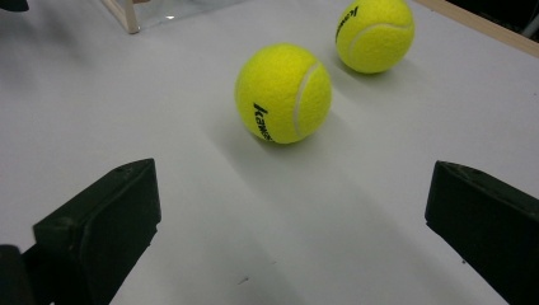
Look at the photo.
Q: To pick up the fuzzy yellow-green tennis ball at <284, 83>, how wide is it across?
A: Around 61 millimeters
